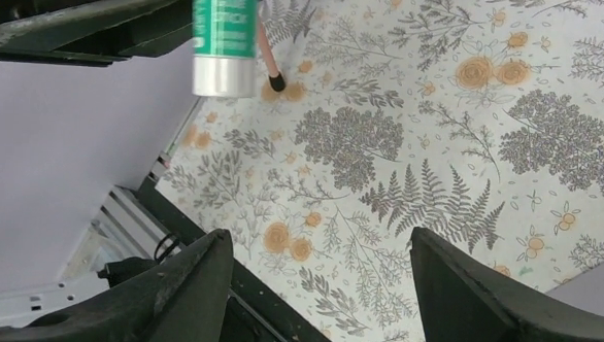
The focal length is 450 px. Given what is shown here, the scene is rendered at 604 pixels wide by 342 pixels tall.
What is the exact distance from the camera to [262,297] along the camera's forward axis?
1.812 feet

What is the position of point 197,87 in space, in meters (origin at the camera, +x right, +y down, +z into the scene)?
(-0.032, -0.026, 0.139)

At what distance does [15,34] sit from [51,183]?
0.64m

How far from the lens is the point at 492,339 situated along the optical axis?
0.247 feet

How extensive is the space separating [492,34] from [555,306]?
47.7 centimetres

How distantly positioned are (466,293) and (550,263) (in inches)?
14.21

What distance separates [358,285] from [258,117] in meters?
0.29

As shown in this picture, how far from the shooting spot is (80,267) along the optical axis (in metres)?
0.76

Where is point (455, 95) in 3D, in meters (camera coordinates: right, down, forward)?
(0.171, -0.084, 0.492)

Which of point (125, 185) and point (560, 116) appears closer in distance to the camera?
point (560, 116)

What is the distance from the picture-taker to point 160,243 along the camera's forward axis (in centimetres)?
61.8

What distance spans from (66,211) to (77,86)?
213 mm

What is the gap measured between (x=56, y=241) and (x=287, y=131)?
1.473 ft

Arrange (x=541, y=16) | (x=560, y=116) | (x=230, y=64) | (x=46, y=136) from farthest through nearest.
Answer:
(x=46, y=136) > (x=541, y=16) > (x=560, y=116) > (x=230, y=64)

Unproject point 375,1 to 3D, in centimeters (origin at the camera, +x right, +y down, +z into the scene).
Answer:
(9.9, -22.6, 59.6)

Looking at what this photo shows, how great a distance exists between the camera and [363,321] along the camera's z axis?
1.536ft

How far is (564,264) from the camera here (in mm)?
384

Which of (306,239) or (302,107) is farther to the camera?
(302,107)

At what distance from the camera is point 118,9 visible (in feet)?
0.45

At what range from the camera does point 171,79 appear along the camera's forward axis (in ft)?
2.53

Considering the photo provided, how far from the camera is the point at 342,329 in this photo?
0.48m

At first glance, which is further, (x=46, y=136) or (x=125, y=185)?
(x=125, y=185)

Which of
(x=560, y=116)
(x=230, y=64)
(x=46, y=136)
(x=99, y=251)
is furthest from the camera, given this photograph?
(x=99, y=251)
